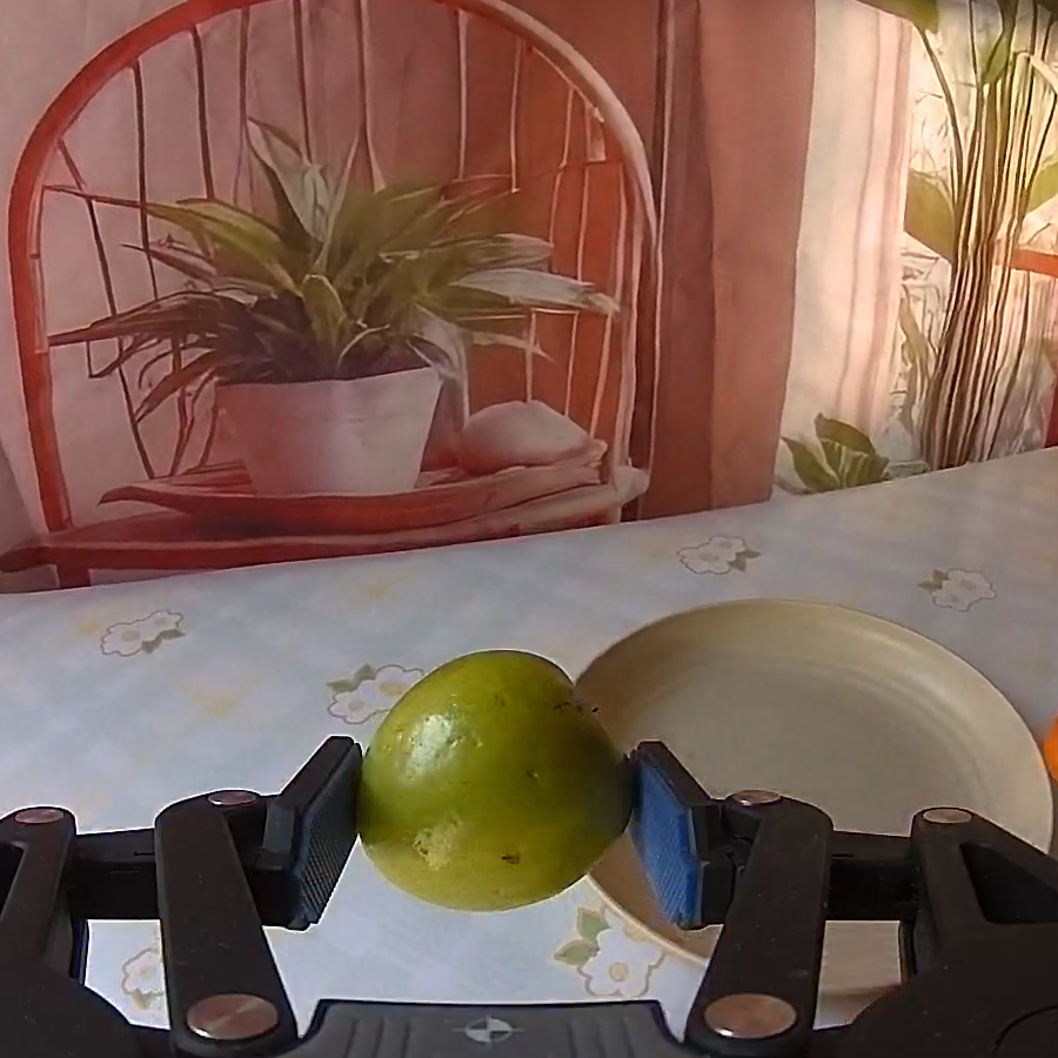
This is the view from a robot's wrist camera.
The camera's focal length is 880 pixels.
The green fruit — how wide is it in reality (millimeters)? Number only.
43
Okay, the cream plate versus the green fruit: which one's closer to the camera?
green fruit
